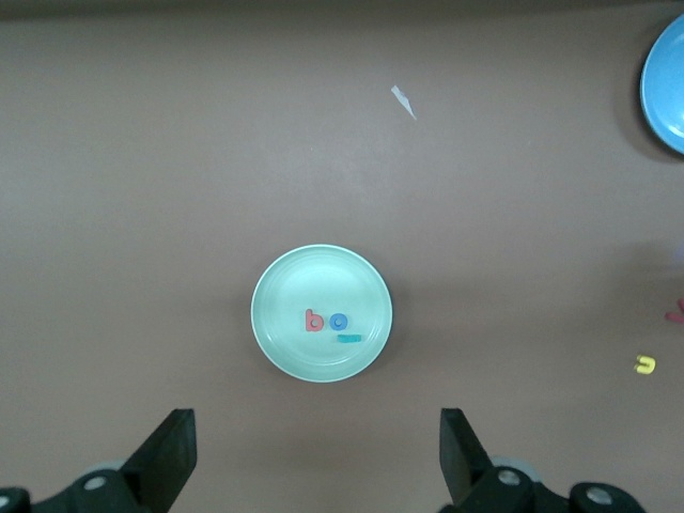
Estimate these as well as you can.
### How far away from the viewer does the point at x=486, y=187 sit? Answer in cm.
Roughly 58.3 centimetres.

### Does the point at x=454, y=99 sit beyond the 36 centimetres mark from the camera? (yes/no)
Yes.

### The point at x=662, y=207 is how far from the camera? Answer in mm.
Roughly 581 millimetres.

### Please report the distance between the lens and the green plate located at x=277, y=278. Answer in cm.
Roughly 59.0 centimetres.

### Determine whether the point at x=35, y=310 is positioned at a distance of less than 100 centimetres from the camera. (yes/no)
Yes.

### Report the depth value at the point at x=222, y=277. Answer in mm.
Roughly 603 millimetres.

